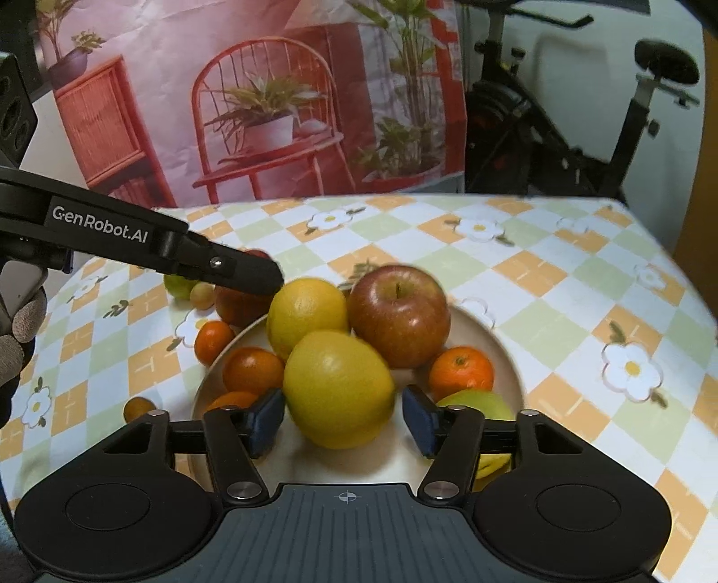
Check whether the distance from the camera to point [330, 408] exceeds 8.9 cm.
yes
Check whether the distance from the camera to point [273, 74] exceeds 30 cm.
yes
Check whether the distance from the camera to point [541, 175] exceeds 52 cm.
yes
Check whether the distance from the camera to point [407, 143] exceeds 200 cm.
no
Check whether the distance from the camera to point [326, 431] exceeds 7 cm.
yes
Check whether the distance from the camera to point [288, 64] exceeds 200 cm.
no
